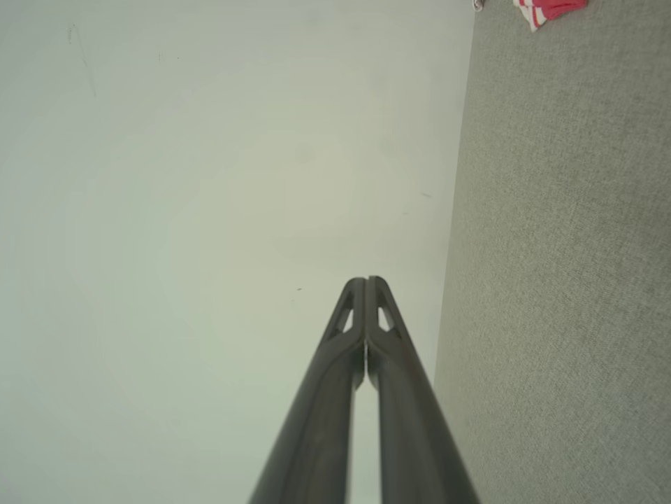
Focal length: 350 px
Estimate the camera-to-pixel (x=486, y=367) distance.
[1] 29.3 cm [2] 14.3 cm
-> [1]
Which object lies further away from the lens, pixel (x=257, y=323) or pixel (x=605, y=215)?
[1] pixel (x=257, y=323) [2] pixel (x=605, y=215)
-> [1]
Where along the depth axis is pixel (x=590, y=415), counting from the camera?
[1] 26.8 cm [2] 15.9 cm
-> [2]
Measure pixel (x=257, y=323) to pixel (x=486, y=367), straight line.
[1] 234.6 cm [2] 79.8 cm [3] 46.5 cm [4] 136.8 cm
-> [3]
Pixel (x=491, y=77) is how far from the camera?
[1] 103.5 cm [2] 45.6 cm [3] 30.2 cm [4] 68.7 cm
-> [3]
